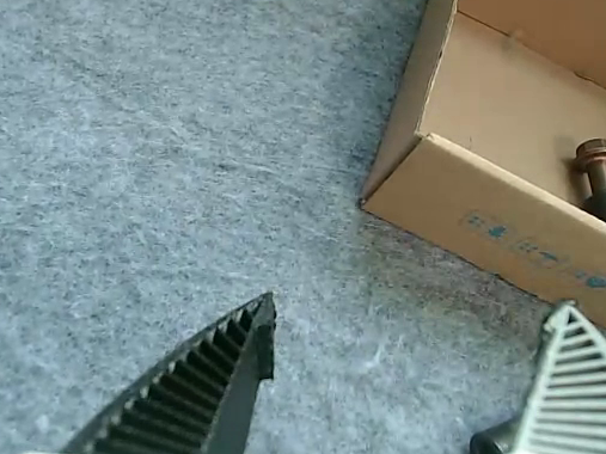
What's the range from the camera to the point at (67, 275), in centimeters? 17.0 cm
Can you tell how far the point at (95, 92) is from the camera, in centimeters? 20.1 cm
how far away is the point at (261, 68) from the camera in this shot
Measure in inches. 9.2 in
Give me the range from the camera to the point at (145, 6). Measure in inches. 8.9 in
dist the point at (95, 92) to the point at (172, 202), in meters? 0.053 m
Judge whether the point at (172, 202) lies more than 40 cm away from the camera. no
